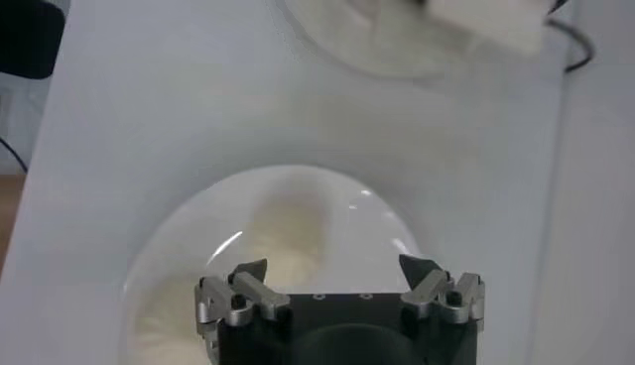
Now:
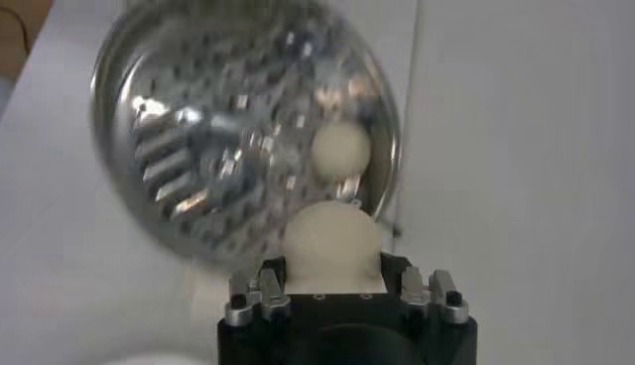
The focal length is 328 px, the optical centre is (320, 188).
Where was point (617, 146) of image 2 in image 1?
out of view
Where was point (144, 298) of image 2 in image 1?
[285, 115]
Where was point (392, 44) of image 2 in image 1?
out of view
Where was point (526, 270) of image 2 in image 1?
out of view
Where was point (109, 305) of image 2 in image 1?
[248, 119]
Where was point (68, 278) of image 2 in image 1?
[202, 80]
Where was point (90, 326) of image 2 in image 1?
[230, 141]
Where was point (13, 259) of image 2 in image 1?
[141, 50]
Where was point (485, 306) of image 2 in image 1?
out of view
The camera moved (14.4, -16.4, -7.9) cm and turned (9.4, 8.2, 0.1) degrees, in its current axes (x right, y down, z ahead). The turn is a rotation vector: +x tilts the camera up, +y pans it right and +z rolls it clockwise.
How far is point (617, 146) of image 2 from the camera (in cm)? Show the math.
Match in image 1: out of view, so can't triangulate
Depth ≈ 89.4 cm
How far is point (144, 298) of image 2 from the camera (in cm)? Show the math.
Match in image 1: (285, 115)
Lens distortion: small
With the camera's turn undone = (285, 115) rotated by (-9.4, -8.2, -0.1) degrees = (238, 169)
Shift in y = 169 - 298 = -129 px
Pixels from centre = 169 - 188 = -19 px
Depth = (focal length · move down - pixels from centre · move ahead) / shift = (328 · (-16.4) - (-19) · (-7.9)) / (-129) = (-5379.2 - 150.1) / (-129) = -5529.3 / (-129) = 42.9 cm
